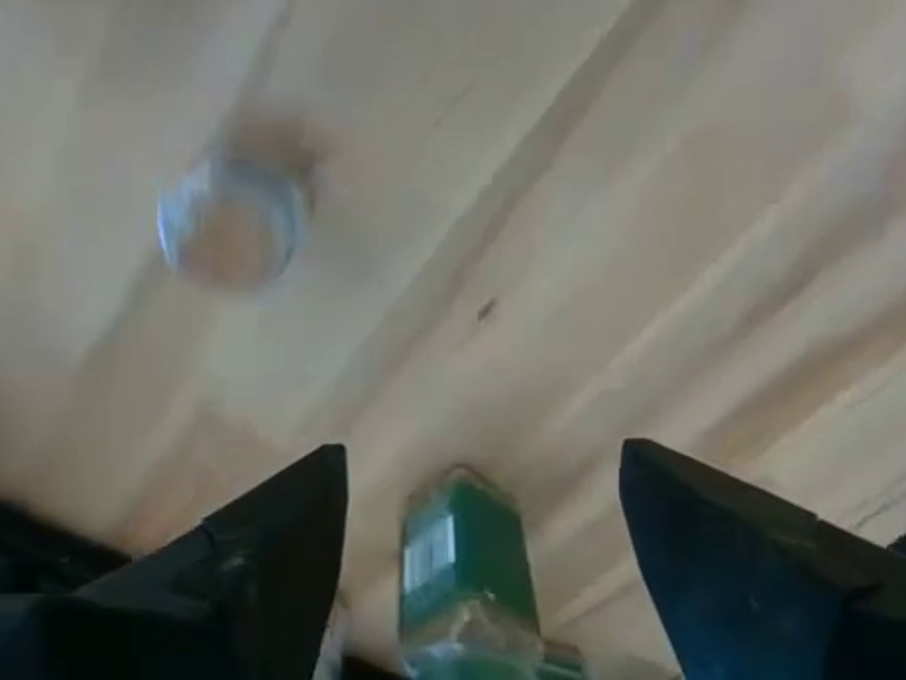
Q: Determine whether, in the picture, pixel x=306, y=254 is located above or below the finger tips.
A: Above.
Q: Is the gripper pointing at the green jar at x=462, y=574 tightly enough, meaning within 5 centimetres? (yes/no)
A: No.
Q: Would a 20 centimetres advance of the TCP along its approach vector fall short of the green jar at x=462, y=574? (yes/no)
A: No.
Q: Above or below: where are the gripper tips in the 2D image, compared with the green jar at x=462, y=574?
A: Above.
